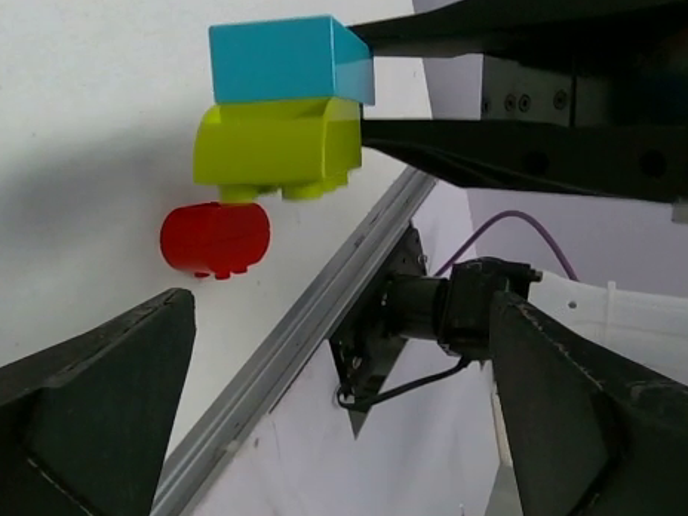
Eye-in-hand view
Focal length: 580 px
Working up from the photo's lower edge, would the cyan lego at column 300, row 58 be met sooner than the rounded red lego at column 208, row 239? Answer: No.
Suppose a sound pulse were emitted from the camera. Which would it hit later, the rounded red lego at column 208, row 239 or the cyan lego at column 300, row 58? Answer: The rounded red lego.
If this photo were flipped horizontally, which side would the rounded red lego at column 208, row 239 be on, left or right? Answer: Right.
Printing this photo line by line beginning at the top, would the rounded red lego at column 208, row 239 start printing earlier than the cyan lego at column 300, row 58? Answer: No.
